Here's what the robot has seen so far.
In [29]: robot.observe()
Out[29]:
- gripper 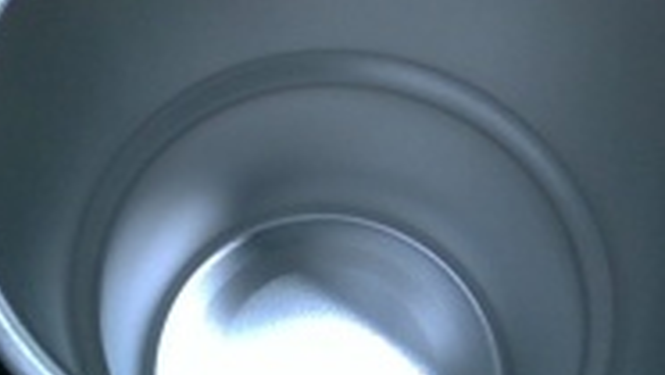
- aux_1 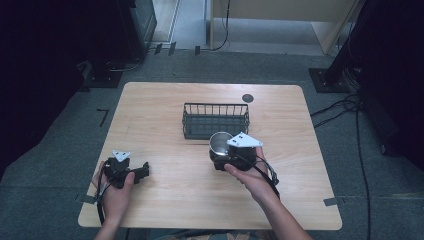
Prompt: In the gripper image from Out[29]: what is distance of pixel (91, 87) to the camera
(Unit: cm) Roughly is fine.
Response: 9 cm.

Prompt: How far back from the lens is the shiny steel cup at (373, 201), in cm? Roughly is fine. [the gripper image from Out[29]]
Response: 13 cm.

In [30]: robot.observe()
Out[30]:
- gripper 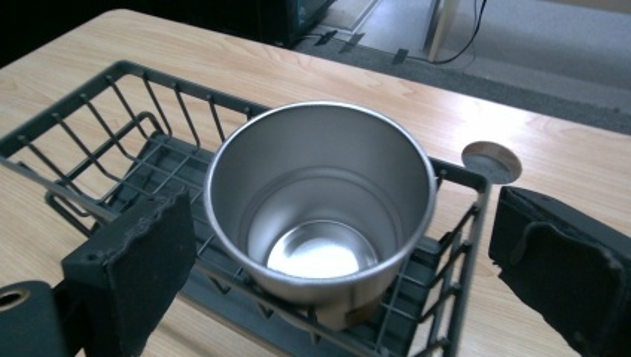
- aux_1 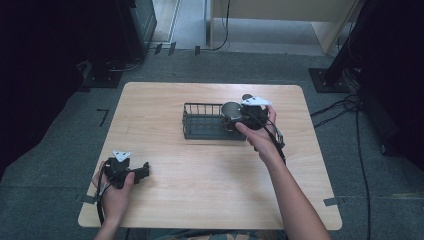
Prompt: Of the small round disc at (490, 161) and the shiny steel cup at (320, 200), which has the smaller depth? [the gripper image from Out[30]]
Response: The shiny steel cup.

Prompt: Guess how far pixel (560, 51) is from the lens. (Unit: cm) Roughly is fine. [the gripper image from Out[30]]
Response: 155 cm.

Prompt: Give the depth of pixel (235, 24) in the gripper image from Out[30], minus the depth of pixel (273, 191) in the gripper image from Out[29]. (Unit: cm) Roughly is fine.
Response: 123 cm.

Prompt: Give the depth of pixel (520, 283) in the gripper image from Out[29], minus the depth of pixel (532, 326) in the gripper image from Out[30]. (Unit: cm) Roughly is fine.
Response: -9 cm.

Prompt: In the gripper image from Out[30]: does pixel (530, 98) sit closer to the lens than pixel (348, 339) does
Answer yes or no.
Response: No.

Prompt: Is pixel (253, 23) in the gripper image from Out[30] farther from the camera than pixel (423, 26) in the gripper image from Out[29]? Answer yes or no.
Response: Yes.

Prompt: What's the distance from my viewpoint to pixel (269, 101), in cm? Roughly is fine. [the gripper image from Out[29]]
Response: 11 cm.

